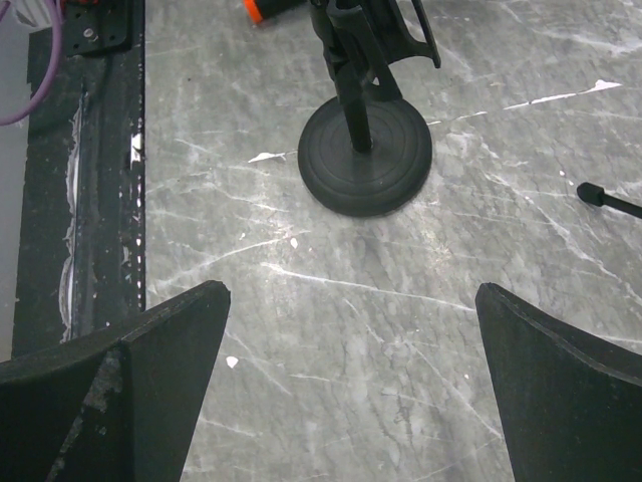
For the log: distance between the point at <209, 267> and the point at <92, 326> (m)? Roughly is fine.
0.11
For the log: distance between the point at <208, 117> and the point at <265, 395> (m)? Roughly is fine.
0.26
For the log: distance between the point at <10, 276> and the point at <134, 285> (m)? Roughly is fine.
0.12
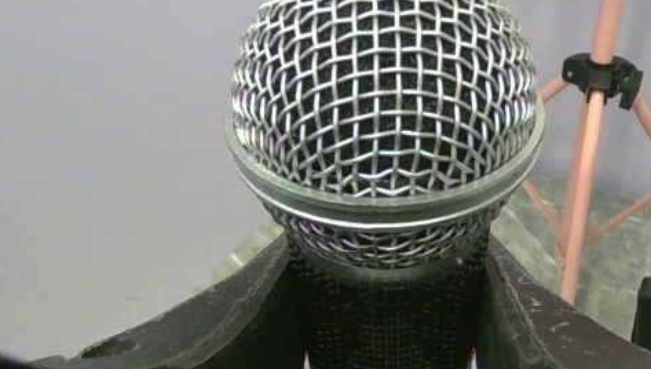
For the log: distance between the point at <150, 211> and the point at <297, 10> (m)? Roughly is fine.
0.58
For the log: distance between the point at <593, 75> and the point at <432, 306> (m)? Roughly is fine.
0.44
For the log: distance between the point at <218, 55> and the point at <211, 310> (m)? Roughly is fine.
0.58
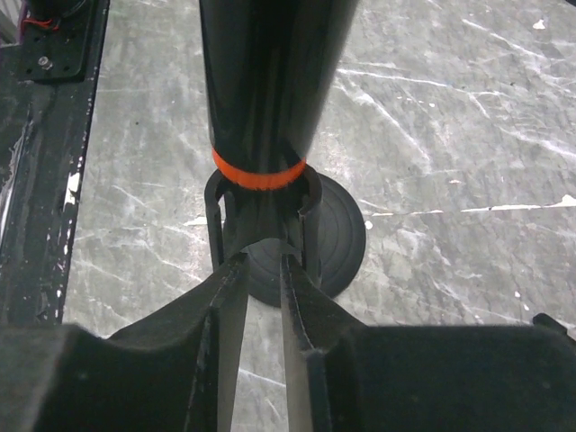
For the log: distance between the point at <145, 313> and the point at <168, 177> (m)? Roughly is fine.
0.12
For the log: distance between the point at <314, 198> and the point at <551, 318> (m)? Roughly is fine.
0.23
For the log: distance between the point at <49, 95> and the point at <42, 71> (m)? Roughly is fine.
0.03
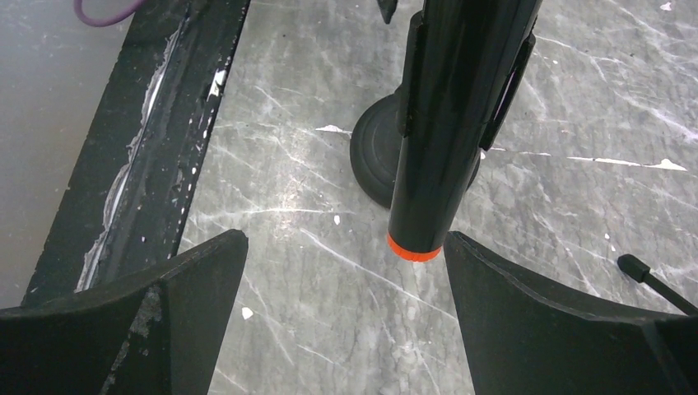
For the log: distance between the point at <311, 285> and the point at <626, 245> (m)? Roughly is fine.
0.26
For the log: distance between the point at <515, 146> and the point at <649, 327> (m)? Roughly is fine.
0.30
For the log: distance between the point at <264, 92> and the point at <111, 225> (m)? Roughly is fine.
0.18
